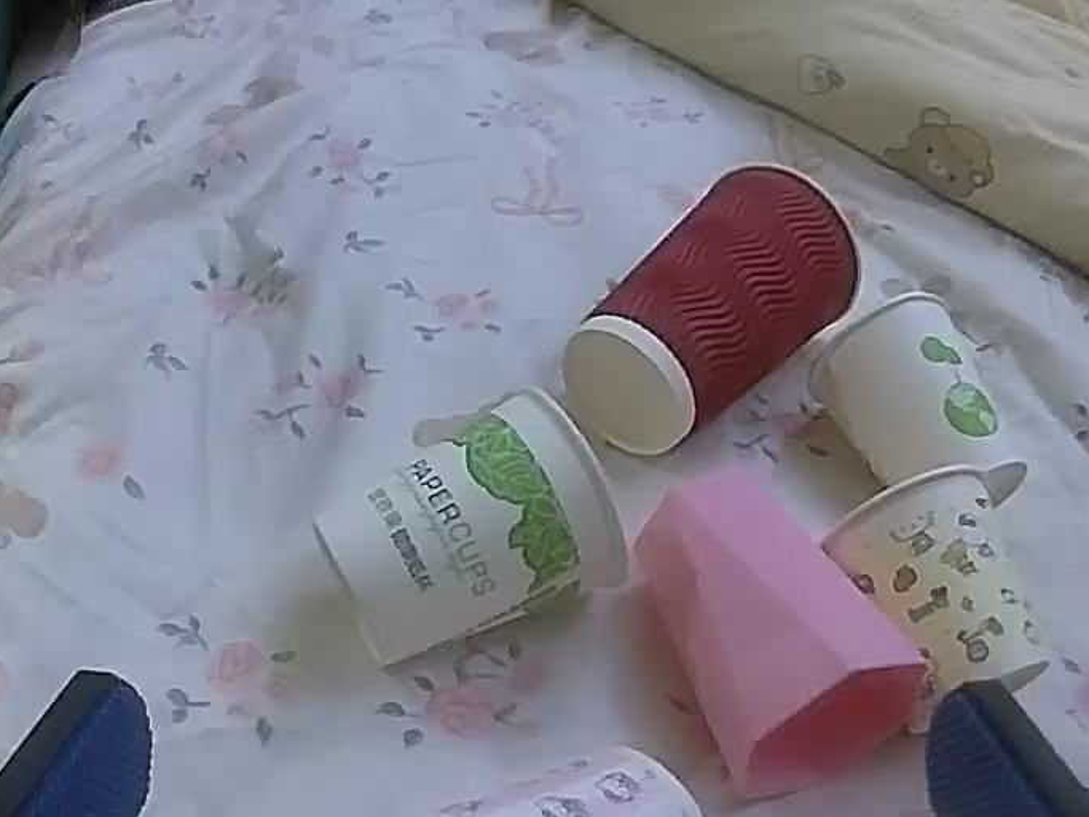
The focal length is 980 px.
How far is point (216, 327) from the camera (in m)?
0.412
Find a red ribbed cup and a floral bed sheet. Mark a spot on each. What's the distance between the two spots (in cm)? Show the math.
Red ribbed cup: pixel (723, 307), depth ≈ 38.2 cm
Floral bed sheet: pixel (212, 283), depth ≈ 43.2 cm
Offset in the image plane ≈ 22.3 cm
Depth offset = 43.2 - 38.2 = 5.0 cm
Total distance = √(offset in the image plane² + depth offset²) = √(22.3² + 5.0²) = 22.9 cm
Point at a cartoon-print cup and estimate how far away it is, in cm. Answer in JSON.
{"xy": [954, 570], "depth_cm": 29.1}
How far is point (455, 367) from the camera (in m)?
0.414
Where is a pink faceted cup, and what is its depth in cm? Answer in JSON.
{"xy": [770, 634], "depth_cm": 27.5}
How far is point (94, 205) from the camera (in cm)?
44.3
